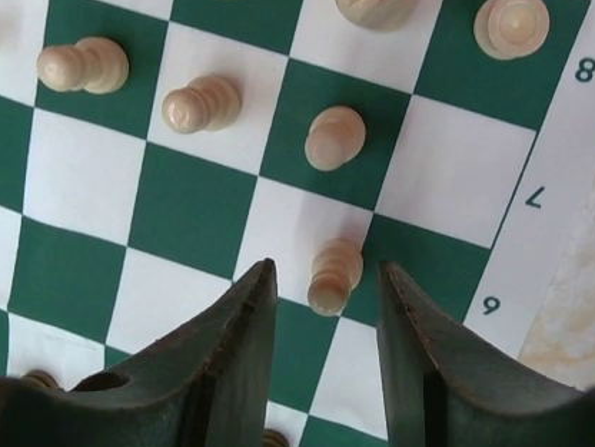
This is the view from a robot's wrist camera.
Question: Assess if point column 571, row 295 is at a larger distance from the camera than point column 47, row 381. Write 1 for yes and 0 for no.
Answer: 0

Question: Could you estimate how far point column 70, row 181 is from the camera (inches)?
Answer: 7.3 inches

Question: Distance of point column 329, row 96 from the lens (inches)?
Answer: 6.3 inches

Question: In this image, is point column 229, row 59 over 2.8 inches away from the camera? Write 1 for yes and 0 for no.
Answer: 1

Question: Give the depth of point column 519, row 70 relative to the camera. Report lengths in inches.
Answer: 5.8 inches

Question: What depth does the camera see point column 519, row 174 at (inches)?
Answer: 6.1 inches

